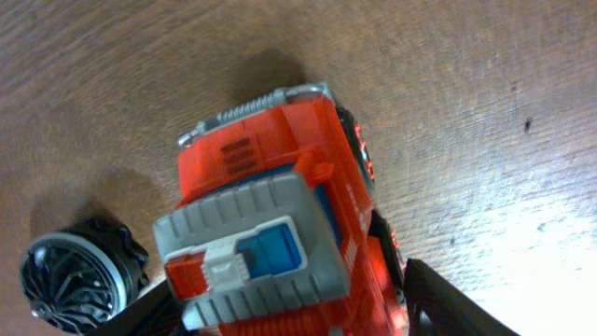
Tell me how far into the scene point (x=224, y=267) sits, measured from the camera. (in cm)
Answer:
7.1
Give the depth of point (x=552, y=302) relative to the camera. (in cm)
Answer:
12.4
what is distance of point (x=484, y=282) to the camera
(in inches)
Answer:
5.0
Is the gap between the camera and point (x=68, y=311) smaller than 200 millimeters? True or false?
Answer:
true
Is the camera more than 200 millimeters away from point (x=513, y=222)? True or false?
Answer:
false
